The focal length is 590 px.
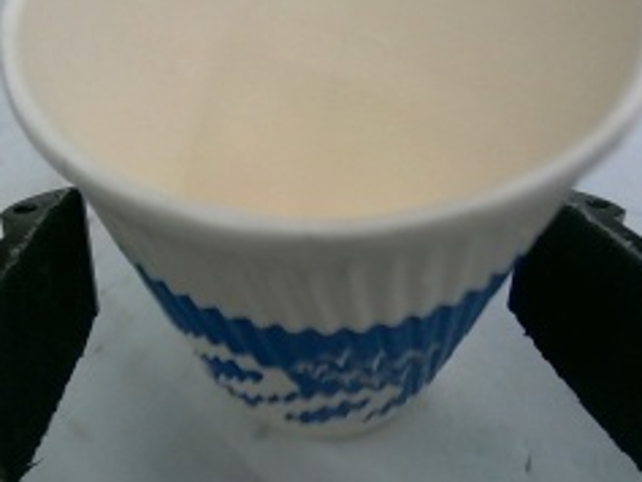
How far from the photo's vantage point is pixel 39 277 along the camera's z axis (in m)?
0.080

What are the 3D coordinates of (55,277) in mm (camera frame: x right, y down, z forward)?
(-40, 6, 85)

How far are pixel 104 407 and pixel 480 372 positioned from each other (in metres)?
0.087

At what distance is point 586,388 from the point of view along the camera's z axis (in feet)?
0.305

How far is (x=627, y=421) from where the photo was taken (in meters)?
0.085

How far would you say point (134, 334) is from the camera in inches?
5.59

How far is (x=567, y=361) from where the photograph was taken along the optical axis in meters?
0.097

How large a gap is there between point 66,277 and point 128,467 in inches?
2.18

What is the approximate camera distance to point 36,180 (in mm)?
173

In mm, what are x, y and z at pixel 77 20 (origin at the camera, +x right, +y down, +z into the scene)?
(-35, -32, 82)

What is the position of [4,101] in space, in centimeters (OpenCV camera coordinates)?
(-11.0, -4.9, 19.5)

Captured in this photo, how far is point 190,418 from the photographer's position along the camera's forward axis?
13.0 cm

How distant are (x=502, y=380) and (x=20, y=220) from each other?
0.349 ft

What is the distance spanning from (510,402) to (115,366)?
0.091 m

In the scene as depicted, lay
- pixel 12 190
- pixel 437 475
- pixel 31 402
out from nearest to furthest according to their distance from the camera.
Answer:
pixel 31 402 < pixel 437 475 < pixel 12 190

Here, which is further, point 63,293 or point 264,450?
point 264,450

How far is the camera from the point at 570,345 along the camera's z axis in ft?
0.315

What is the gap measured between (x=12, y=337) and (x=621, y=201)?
0.510 ft

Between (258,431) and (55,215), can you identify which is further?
(258,431)

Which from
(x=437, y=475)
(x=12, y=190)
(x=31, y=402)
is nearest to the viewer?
(x=31, y=402)

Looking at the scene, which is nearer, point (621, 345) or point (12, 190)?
point (621, 345)

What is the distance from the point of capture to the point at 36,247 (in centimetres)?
8.0

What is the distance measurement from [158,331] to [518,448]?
0.086m
